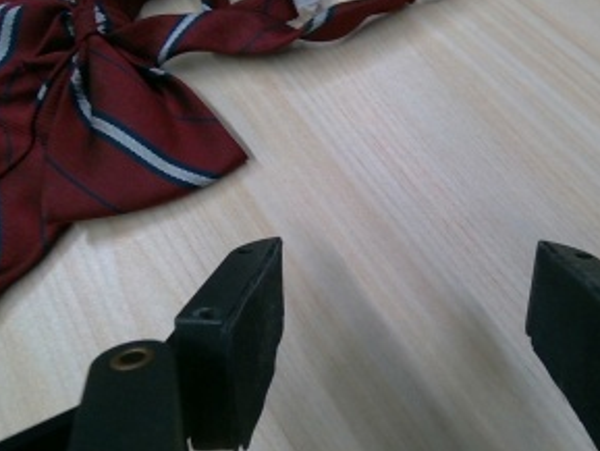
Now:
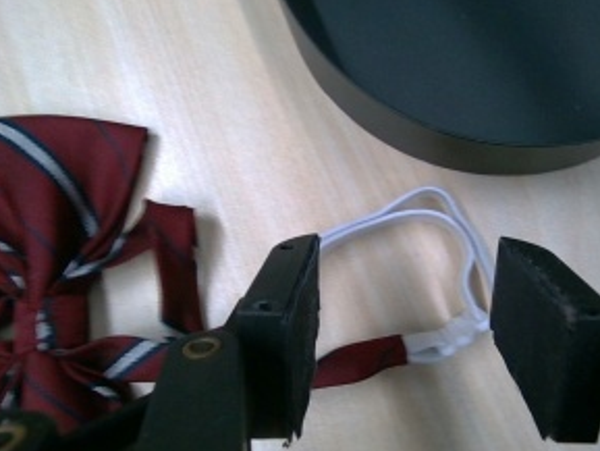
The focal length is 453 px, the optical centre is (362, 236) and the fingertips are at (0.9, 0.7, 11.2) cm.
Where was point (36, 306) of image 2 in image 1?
[92, 3]
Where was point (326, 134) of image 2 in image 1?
out of view
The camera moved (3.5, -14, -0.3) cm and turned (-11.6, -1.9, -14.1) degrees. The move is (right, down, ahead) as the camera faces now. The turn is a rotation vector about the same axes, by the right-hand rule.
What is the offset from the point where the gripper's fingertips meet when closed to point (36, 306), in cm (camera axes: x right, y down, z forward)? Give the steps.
Match in image 1: (92, 3)
Lens distortion: small
Without the rotation = (92, 3) rotated by (11.6, 1.9, 14.1) degrees = (157, -191)
Parallax in y = -191 − 306 = -497 px
Pixels from centre = -191 − 236 = -427 px
Depth = (focal length × move down − pixels from centre × move ahead) / parallax = (453 × (-14) − (-427) × (-0.3)) / (-497) = (-6342 − 128.1) / (-497) = -6470.1 / (-497) = 13.0 cm
Right of the camera = (x − centre x) × depth / focal length = (36 − 362) × 13.0 / 453 = -9.4 cm
Down from the camera = (y − centre y) × depth / focal length = (306 − 236) × 13.0 / 453 = 2.0 cm
From the fingertips = (right, down, depth) − fingertips = (-9.4, 2.0, 13.0) − (0.9, 0.7, 11.2) = (-10.3, 1.3, 1.8) cm
Between the fingers? no
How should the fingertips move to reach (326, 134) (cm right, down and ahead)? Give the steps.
Match in image 1: out of view, so can't triangulate
Depth by eye ≈ 15.2 cm
Right of the camera = (x − centre x) × depth / focal length = (326 − 362) × 15.2 / 453 = -1.2 cm
Down from the camera = (y − centre y) × depth / focal length = (134 − 236) × 15.2 / 453 = -3.4 cm
From the fingertips = (right, down, depth) − fingertips = (-1.2, -3.4, 15.2) − (0.9, 0.7, 11.2) = (-2.1, -4.1, 4.0) cm
Between the fingers? no
